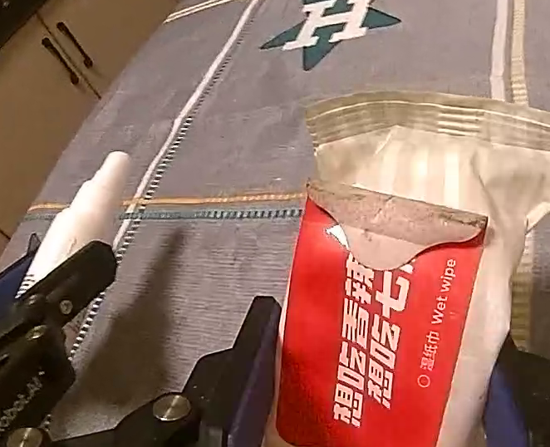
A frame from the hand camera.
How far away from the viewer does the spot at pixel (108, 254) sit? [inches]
Its depth is about 7.9 inches.
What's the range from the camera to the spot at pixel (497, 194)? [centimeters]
10.1 centimeters from the camera.
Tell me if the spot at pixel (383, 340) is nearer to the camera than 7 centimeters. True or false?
False.
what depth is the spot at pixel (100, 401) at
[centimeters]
It's about 21.8 centimeters away.
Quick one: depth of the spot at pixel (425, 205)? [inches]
Depth: 3.8 inches.
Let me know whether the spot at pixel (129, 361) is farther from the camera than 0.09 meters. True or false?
True.
